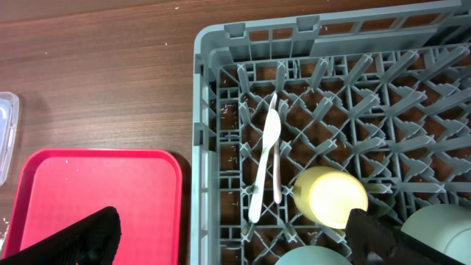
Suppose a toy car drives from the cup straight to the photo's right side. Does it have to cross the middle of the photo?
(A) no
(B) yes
A
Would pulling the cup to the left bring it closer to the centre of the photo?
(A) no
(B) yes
B
